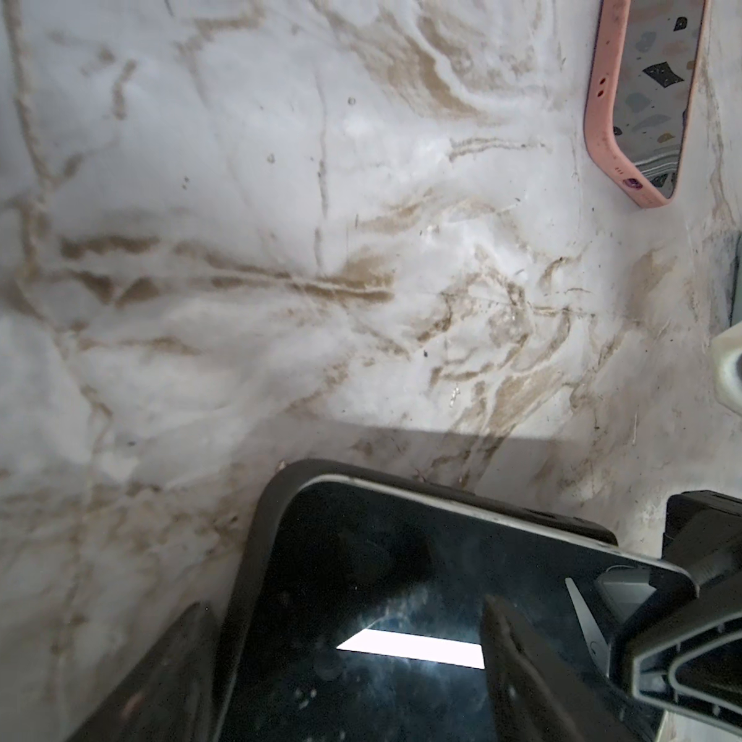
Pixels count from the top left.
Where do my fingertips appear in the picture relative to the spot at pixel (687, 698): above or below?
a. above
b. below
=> a. above
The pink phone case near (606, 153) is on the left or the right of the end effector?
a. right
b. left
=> a. right
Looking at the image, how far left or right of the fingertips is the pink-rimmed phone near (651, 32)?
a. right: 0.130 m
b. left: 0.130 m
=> a. right: 0.130 m
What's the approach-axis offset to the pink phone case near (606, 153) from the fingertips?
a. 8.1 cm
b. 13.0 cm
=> b. 13.0 cm
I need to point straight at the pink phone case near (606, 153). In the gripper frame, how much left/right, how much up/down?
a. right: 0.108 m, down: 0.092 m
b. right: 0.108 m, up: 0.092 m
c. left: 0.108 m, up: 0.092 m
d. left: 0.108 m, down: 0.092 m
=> b. right: 0.108 m, up: 0.092 m
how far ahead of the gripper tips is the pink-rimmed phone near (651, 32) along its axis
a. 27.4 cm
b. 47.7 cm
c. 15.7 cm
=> c. 15.7 cm
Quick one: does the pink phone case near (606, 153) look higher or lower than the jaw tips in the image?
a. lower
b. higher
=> b. higher
